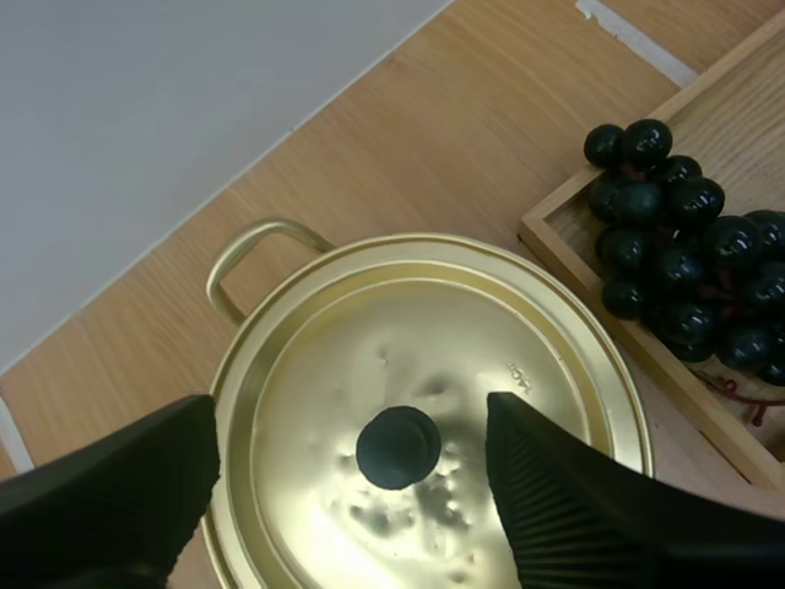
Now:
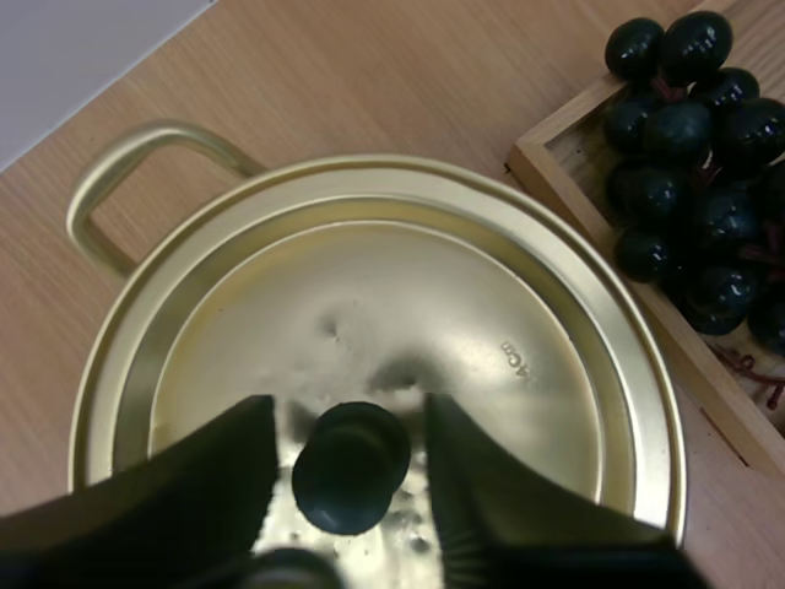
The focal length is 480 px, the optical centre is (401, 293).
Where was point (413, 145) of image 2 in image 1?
[445, 225]
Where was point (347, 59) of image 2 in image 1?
[392, 164]
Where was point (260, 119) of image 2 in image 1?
[327, 212]
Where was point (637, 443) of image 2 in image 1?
[615, 436]
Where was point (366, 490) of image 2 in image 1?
[406, 460]
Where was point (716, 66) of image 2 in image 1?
[665, 155]
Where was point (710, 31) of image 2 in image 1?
[654, 132]
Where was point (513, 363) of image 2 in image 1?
[515, 377]
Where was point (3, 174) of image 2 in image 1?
[141, 261]
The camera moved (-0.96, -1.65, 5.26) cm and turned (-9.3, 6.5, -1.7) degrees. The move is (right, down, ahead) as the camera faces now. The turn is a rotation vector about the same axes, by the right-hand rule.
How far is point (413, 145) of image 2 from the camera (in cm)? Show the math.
In image 1: (445, 225)
Lens distortion: small
Corrected for the turn = (445, 225) rotated by (9.3, -6.5, 1.7) degrees = (394, 144)
Parallax in x = 394 - 413 = -19 px
Pixels from centre = 394 - 401 = -7 px
Depth = (focal length * move right - pixels from centre * move ahead) / parallax = (480 * (-0.96) - (-7) * 5.26) / (-19) = (-460.8 - (-36.82)) / (-19) = -423.98 / (-19) = 22.3 cm
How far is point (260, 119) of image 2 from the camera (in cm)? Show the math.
In image 1: (327, 212)
Lens distortion: small
Corrected for the turn = (327, 212) rotated by (9.3, -6.5, 1.7) degrees = (269, 122)
Parallax in x = 269 - 260 = 9 px, too small to triangulate
Depth by eye: about 22.2 cm
